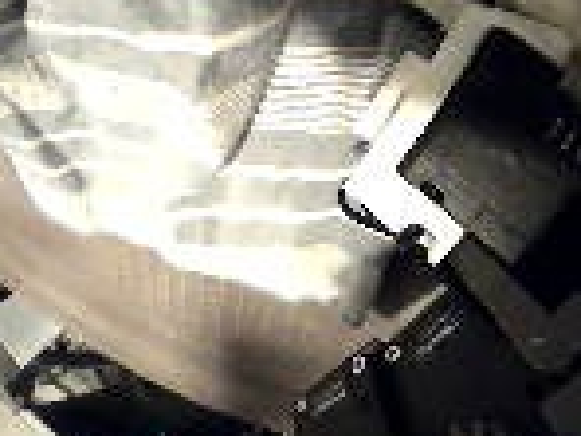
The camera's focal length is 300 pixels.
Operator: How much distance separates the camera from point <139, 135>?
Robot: 10.1cm
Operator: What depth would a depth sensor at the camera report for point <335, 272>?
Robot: 10.6cm
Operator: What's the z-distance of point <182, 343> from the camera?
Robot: 16.2cm
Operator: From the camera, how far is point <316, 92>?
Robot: 8.1cm
